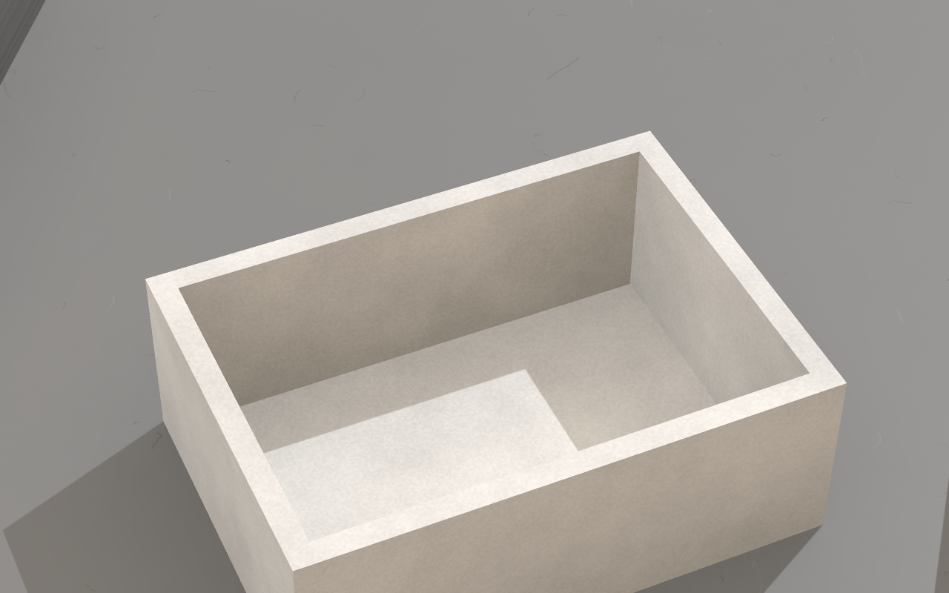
How much deeper does point (308, 72) sit in the image than the tray @ (497, 385)? Answer in centimetres. Number only. 8.7
depth of point (824, 345)
Answer in centimetres. Number only. 55.5
Need depth of point (80, 586) from the camera. Answer in centimetres. Number only. 50.1
how far away is point (133, 162) from the camera in this shot
Answer in centimetres. Number only. 60.0
120 centimeters — is point (740, 481) closer than that to the camera? Yes or no? Yes.
What distance separates point (374, 549) from the camera? Answer in centimetres. Number only. 45.3
camera to point (582, 374) distance pls
Answer in centimetres. Number only. 54.3
